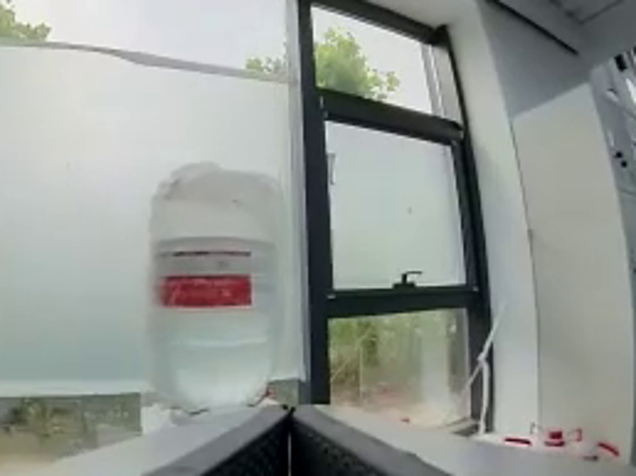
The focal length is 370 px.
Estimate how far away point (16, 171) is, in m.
1.049
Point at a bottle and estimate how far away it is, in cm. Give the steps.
Location: (210, 287)
Endpoints: (154, 289), (282, 289)
Apparent span = 282 - 154 = 128 px
True span ~ 22.7 cm
Distance from the camera = focal length * true span / apparent span = 370 * 22.7 / 128 = 65.6 cm
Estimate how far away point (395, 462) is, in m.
0.072
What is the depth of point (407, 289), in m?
1.472
